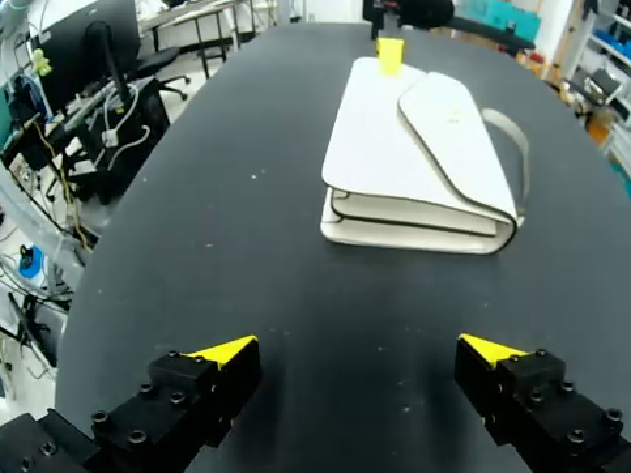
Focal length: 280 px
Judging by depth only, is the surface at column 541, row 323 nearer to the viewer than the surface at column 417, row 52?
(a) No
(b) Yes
(b)
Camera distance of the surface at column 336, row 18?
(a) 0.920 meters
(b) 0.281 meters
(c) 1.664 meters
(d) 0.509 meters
(c)
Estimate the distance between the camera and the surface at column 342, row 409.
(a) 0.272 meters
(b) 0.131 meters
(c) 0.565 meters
(b)
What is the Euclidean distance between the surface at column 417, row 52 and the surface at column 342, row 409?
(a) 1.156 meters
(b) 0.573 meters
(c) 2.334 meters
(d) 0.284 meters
(b)
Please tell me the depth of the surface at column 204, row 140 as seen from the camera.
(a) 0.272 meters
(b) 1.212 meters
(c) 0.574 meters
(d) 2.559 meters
(a)
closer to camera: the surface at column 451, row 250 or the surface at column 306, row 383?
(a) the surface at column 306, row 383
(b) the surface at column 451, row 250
(a)
